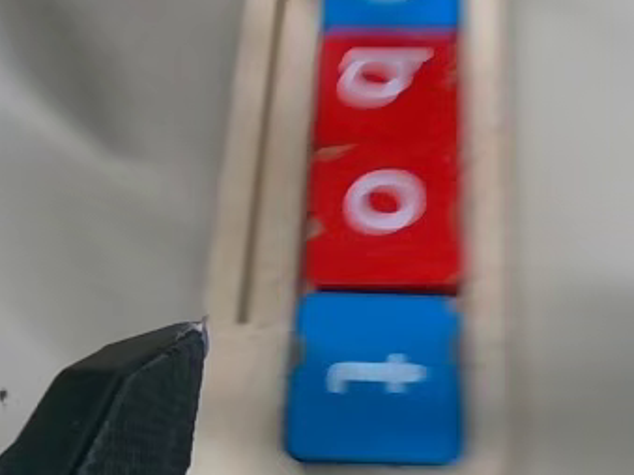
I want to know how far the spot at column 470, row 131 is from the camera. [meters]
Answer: 0.181 meters.
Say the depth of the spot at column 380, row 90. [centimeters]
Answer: 18.3 centimeters.
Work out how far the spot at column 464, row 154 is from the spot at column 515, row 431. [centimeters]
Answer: 6.7 centimeters.
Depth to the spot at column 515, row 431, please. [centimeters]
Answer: 14.6 centimeters.
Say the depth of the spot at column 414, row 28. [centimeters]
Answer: 19.0 centimeters.
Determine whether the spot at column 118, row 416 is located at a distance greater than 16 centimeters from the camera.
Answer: No.
